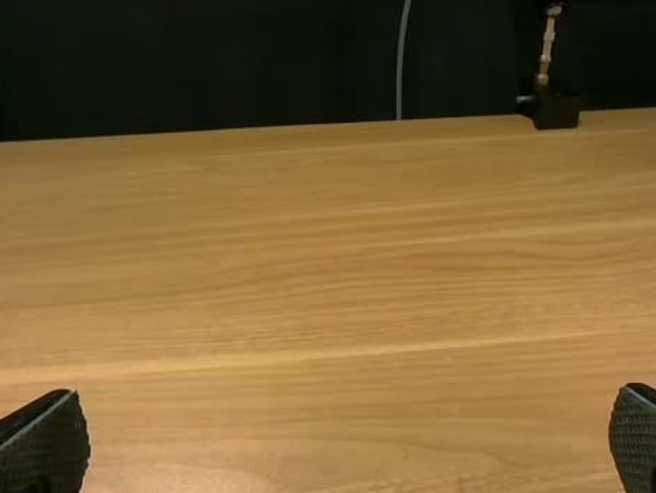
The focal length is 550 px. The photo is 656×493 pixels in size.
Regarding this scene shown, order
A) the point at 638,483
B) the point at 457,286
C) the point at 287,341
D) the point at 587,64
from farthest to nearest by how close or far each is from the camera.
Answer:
1. the point at 587,64
2. the point at 457,286
3. the point at 287,341
4. the point at 638,483

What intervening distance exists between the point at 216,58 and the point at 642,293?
0.518 meters

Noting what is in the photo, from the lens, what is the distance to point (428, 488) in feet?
0.795

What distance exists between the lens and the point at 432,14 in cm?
63.3

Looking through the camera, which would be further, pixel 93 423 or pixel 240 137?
pixel 240 137

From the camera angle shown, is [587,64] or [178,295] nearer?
[178,295]

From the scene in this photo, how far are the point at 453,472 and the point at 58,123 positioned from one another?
0.633 meters

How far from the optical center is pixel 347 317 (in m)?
0.338

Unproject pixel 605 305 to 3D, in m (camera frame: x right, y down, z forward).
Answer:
(0.170, 0.036, 0.335)

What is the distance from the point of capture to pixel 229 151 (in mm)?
547

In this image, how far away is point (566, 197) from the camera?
17.71 inches

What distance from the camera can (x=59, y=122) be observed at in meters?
0.679

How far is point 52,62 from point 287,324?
0.499 meters

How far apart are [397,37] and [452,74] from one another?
8.3 cm

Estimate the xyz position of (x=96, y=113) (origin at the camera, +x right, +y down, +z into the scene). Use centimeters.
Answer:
(-28.5, -16.4, 67.5)

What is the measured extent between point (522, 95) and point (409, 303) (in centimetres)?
36.4

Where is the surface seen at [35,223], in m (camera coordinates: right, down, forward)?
(-0.234, -0.018, 0.443)

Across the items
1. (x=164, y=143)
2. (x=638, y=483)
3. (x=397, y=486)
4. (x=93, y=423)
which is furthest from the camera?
(x=164, y=143)

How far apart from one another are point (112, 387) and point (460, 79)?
1.798 ft

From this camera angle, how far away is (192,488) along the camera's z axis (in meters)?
0.248

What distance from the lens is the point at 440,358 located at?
12.05 inches

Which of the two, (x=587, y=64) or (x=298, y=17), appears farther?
(x=587, y=64)

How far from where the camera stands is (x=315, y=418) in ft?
0.905
